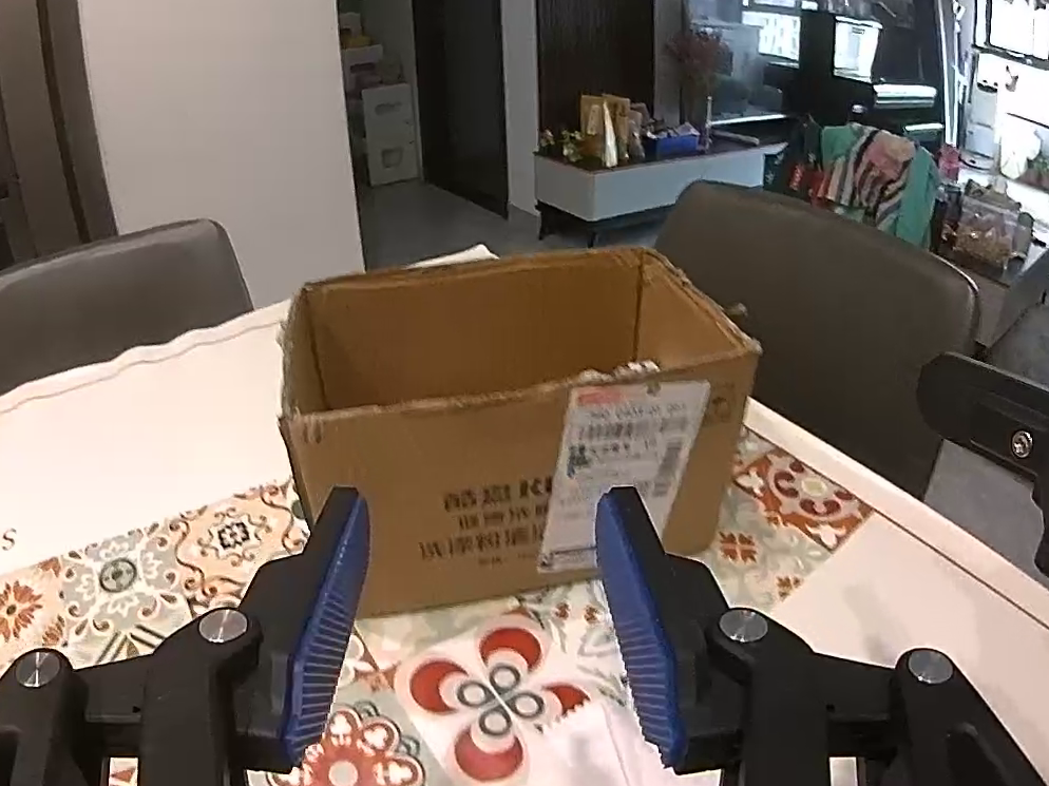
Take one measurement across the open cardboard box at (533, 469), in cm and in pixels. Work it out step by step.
Physical size ≈ 20.1 cm
Edge pixels: (497, 258), (553, 585)
Size in the image = √((553 − 497)² + (585 − 258)²) = 332 px
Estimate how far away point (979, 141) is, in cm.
395.1
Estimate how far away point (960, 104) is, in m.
3.74
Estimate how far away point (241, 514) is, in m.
0.42
